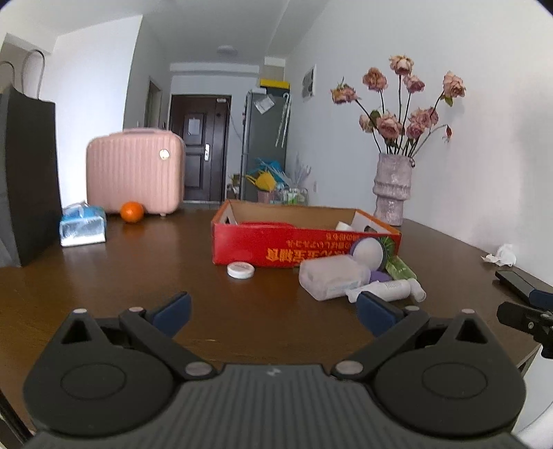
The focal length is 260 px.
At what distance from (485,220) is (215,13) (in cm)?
322.1

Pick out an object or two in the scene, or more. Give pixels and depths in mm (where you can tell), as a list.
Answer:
- white round tin (241,270): 380 mm
- dark wooden table (138,276): 341 mm
- black paper bag (29,180)

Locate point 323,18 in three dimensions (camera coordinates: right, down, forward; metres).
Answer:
(0.459, -2.013, 1.813)

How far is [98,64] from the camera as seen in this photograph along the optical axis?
2.003 m

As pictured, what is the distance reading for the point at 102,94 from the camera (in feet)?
7.002

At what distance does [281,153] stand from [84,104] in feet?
8.532

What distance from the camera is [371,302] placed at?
11.7 cm

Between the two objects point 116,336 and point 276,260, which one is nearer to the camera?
point 116,336

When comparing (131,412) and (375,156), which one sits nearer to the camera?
(131,412)

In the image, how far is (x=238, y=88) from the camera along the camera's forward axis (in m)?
4.400

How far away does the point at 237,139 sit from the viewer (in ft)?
15.399

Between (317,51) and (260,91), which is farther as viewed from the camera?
(260,91)

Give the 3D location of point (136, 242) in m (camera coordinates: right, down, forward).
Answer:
(-0.284, 0.026, 0.474)

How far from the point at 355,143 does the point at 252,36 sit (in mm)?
2601

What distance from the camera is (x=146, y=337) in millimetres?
70

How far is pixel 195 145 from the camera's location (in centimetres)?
458.8

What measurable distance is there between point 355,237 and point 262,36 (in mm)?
3563

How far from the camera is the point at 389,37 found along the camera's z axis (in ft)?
3.181
